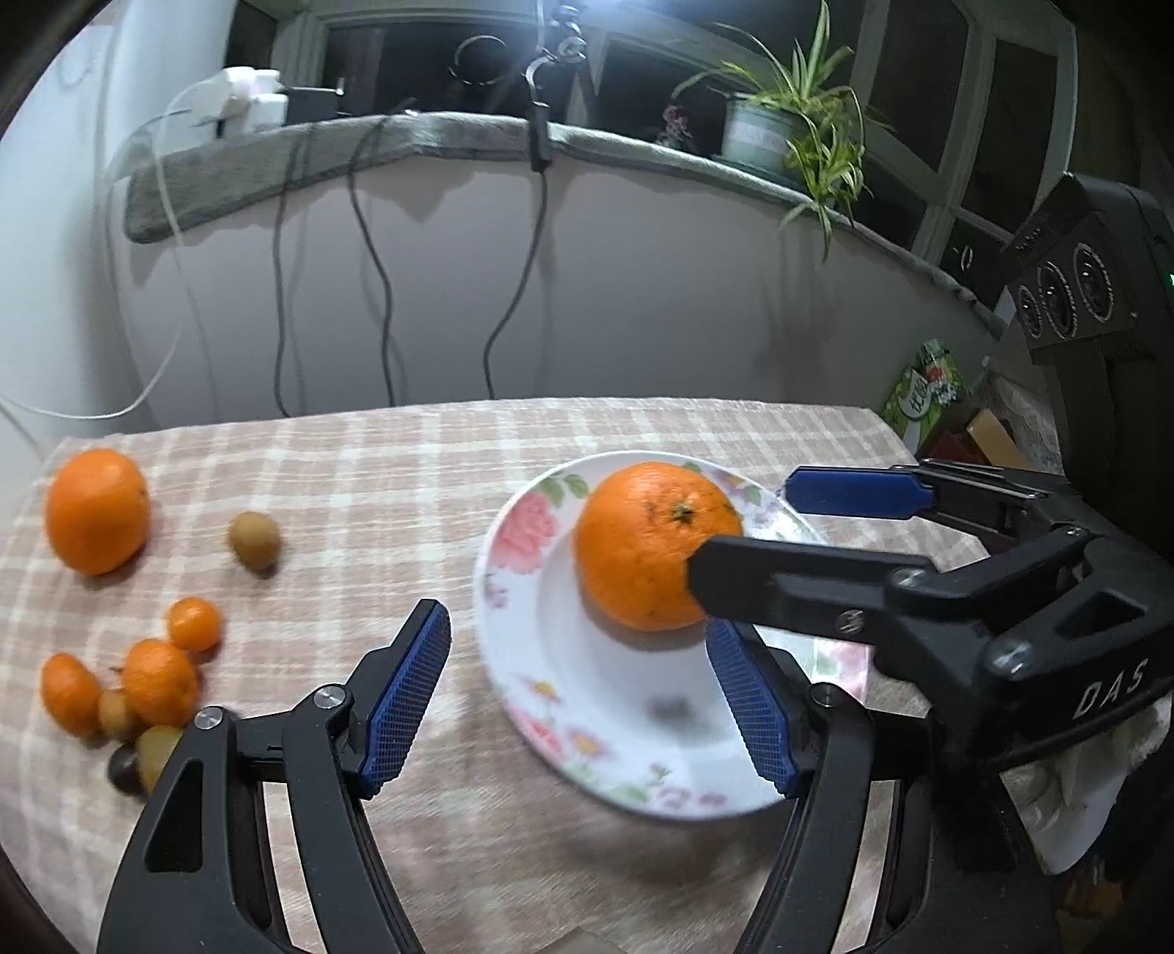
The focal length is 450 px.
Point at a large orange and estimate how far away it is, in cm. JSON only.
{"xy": [646, 543], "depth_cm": 16.2}
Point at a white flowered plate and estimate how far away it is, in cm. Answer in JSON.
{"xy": [608, 696], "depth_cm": 16.6}
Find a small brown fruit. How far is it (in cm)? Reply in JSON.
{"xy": [253, 541], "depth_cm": 16.6}
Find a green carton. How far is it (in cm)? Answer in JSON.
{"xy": [920, 392], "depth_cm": 64.8}
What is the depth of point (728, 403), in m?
0.370
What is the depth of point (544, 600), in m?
0.183
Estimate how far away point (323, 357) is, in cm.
40.6
